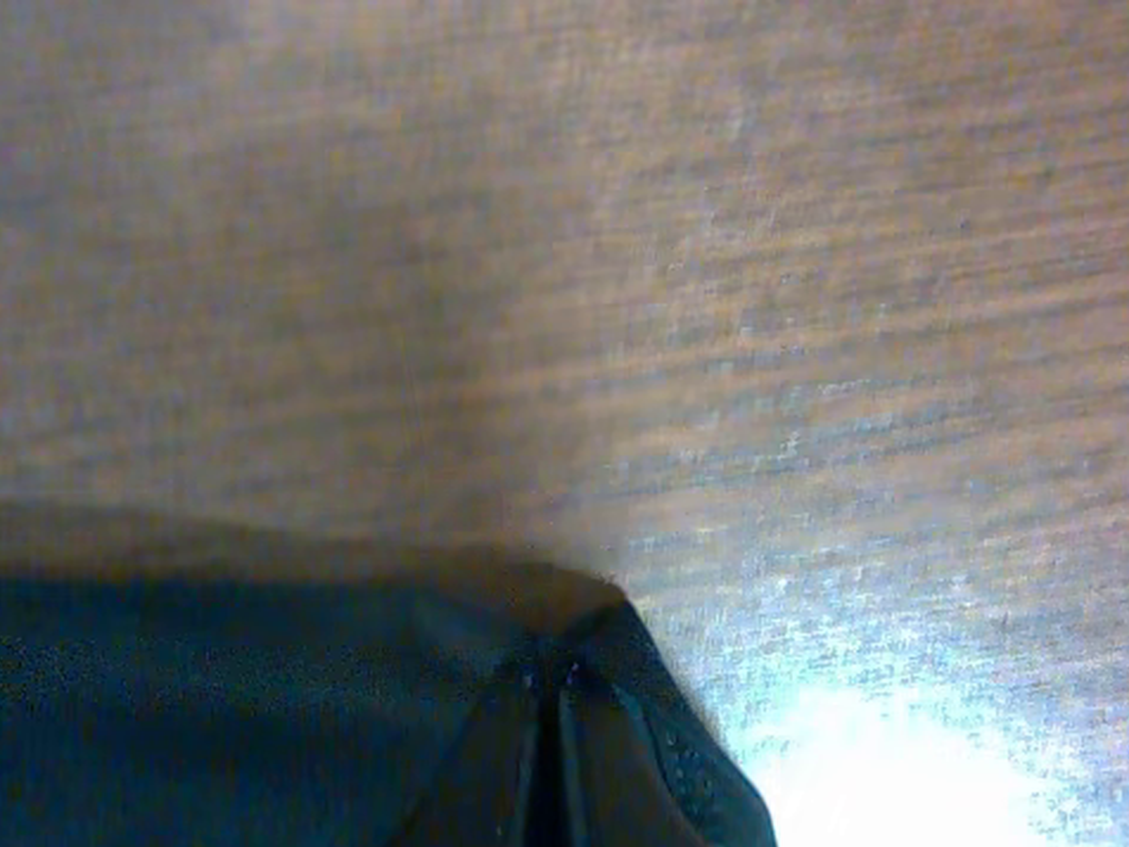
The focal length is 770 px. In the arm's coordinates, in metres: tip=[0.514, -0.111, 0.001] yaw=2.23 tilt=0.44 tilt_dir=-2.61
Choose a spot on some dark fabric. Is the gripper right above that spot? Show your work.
Dark fabric: pixel (34, 715)
Spot straight below the gripper: (541, 688)
Error right in the image ≈ -0.065 m
Error up in the image ≈ -0.003 m
Image right, in the arm's axes = (cos(yaw), sin(yaw)) = (cos(2.23), sin(2.23)) = (-0.612, 0.790)
Image up, in the arm's axes = (-sin(yaw), cos(yaw)) = (-0.790, -0.612)
Move = error right × image right + error up × image up = -0.065 × (-0.612, 0.790) + (-0.003) × (-0.790, -0.612) = (0.042, -0.050) m
Target = tip + move = (0.514, -0.111) + (0.042, -0.050) = (0.556, -0.161) m
Distance to move = √(0.042² + (-0.050)²) = 0.065 m
Lined up (within 0.02 m)? 0.065 ≥ 0.02, so no
